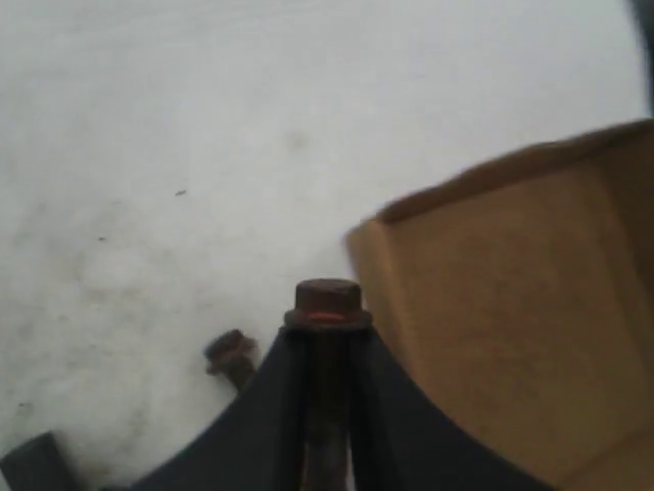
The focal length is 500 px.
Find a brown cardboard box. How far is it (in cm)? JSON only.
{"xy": [507, 275], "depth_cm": 20.8}
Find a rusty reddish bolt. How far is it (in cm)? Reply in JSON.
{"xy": [228, 353], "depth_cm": 17.5}
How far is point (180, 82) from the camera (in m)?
0.17
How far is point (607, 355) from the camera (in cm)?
22.1
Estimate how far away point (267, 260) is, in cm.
18.4
